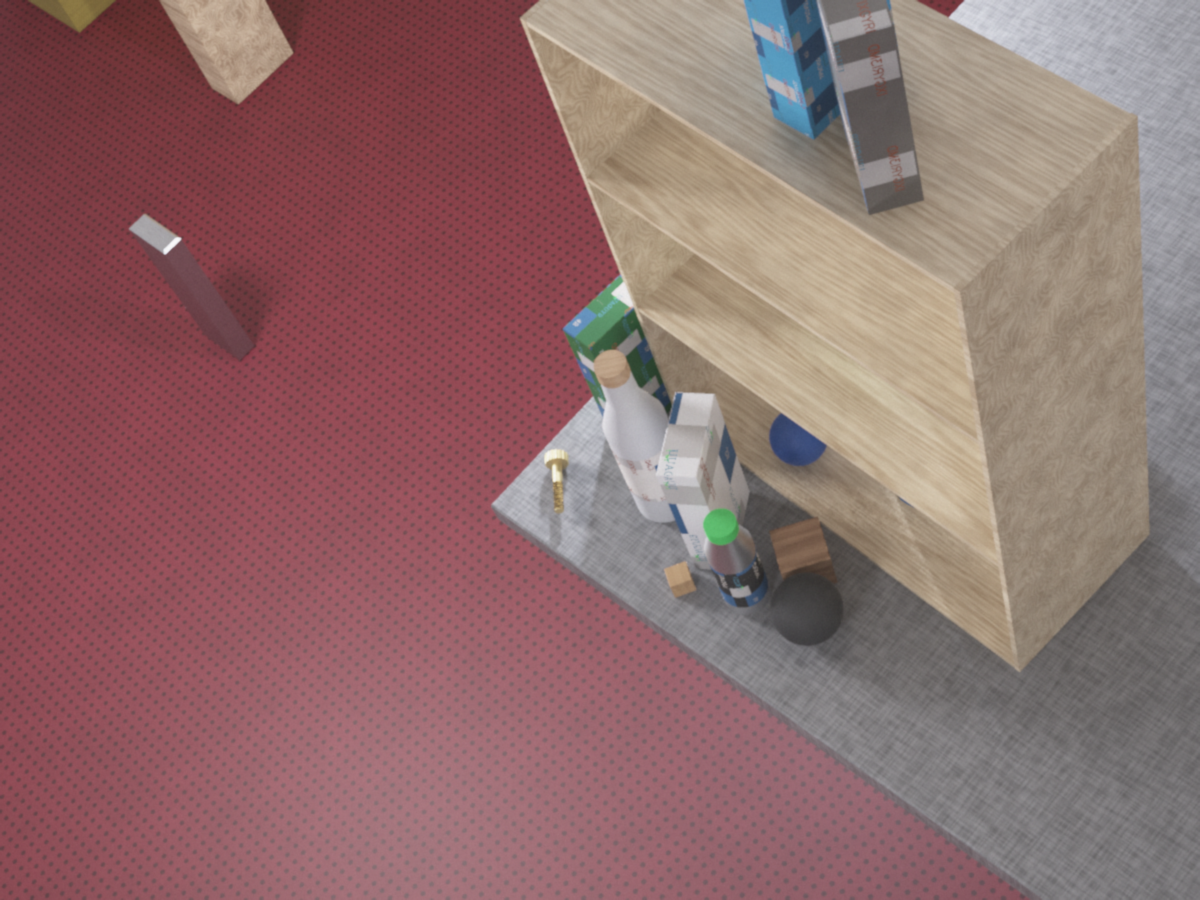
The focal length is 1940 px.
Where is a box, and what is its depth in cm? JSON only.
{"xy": [872, 100], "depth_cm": 121.0}
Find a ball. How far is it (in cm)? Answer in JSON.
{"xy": [807, 609], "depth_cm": 172.6}
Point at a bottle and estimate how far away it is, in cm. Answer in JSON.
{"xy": [735, 563], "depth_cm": 173.1}
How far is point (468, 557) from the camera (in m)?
2.93
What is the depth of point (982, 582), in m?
1.76
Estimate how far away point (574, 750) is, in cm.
271.7
